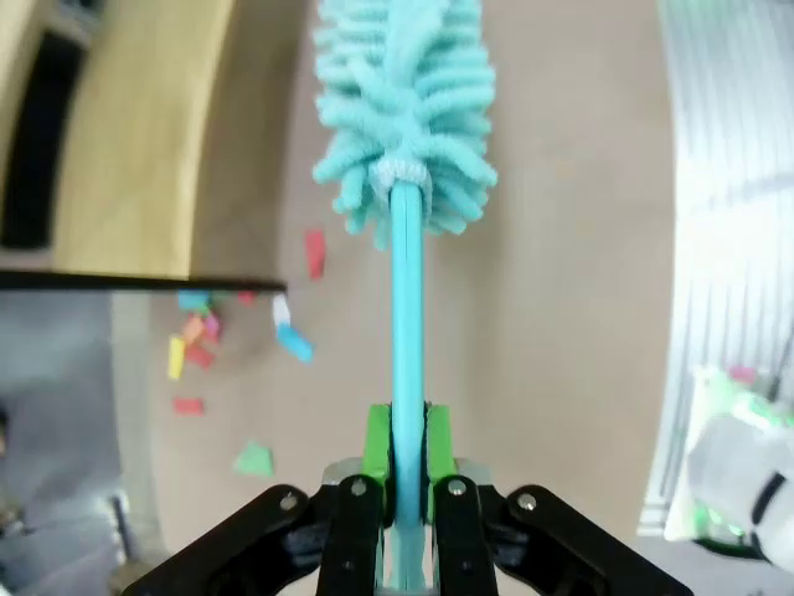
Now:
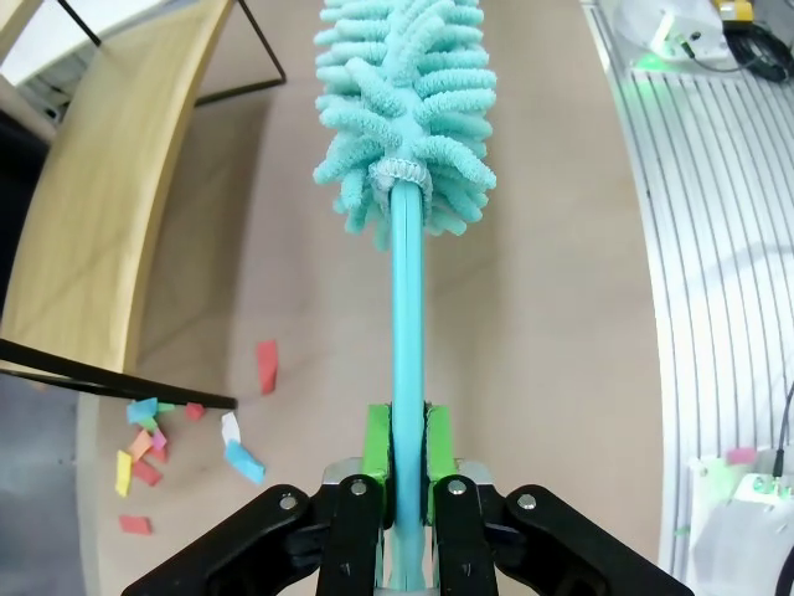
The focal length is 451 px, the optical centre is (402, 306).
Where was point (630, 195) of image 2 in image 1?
[667, 116]
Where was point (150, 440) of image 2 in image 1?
[203, 325]
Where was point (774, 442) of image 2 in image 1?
[774, 367]
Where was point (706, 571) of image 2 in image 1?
[697, 476]
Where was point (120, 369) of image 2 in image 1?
[186, 274]
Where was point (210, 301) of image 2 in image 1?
[257, 191]
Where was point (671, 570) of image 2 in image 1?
[667, 468]
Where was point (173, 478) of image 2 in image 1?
[225, 360]
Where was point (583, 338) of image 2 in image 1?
[609, 246]
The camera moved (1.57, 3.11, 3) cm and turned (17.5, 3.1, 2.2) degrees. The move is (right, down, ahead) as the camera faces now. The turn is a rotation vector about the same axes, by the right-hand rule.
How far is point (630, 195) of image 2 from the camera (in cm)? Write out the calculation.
Match in image 1: (667, 116)
Lens distortion: too large to triangulate
Depth ≈ 39.9 cm
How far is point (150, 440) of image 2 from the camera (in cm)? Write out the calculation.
Match in image 1: (203, 325)
Lens distortion: too large to triangulate
Depth ≈ 41.1 cm
